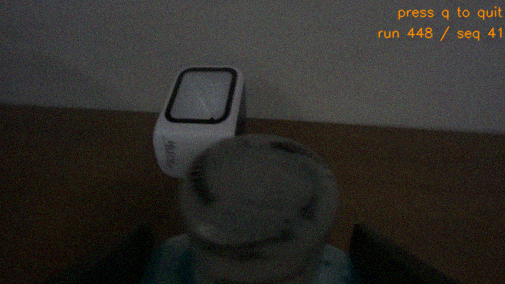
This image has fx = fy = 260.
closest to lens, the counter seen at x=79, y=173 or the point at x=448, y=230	point at x=448, y=230
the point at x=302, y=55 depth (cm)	32.4
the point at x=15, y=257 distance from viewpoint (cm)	23.2
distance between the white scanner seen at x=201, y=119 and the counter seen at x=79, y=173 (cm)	17.8
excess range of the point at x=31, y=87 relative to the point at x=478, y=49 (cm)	16.6
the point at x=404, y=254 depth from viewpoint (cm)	6.8
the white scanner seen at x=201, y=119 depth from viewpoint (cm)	27.1
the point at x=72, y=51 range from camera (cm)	38.7
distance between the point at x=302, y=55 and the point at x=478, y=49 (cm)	19.2
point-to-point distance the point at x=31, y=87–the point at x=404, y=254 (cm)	58.7
